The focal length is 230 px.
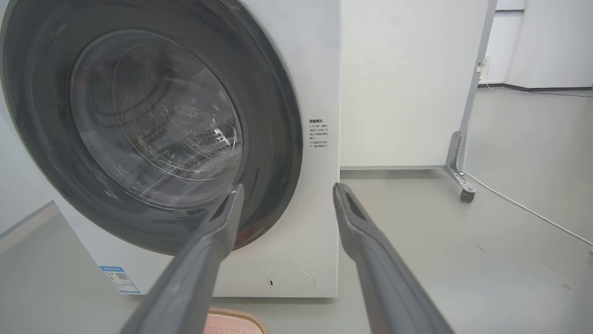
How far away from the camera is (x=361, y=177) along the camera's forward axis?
115.8 cm

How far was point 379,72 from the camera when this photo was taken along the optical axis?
0.86m

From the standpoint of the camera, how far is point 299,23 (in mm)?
304

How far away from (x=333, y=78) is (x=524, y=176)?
3.960 ft

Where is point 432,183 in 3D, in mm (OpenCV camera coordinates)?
(624, 0, 1048)

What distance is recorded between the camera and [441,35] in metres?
0.79

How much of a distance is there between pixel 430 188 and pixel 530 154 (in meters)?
0.72

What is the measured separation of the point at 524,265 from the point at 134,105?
3.393 feet

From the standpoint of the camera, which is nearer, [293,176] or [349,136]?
[293,176]

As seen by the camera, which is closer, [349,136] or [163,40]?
[163,40]

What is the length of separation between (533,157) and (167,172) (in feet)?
5.51

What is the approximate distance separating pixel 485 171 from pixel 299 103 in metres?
1.18

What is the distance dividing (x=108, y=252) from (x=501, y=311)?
0.96 metres

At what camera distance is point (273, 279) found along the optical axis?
54.9cm

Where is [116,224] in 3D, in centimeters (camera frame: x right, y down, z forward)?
(-36.9, 8.2, 45.7)

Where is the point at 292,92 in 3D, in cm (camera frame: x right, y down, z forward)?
(-0.6, -13.2, 32.9)

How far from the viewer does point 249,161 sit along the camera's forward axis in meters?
0.39

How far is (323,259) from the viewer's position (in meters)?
0.51

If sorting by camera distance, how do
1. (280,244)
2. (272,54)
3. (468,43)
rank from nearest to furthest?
(272,54) → (280,244) → (468,43)

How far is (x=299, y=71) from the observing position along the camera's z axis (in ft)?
1.09

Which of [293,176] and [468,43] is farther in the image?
[468,43]

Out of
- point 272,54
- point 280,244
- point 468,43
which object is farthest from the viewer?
point 468,43

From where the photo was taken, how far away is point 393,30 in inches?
31.50
